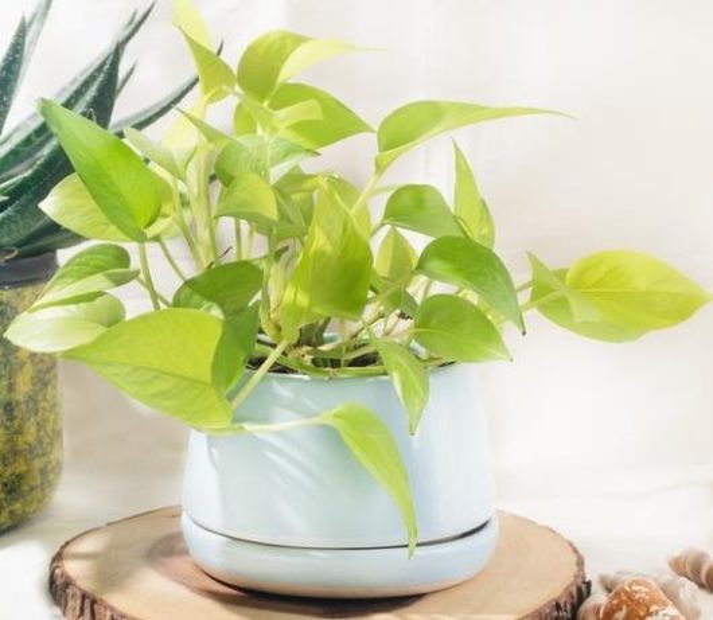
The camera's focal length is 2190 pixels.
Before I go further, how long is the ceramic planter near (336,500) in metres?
0.150
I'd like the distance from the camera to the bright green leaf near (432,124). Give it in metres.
1.076
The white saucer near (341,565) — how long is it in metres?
0.141
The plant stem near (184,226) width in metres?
0.005
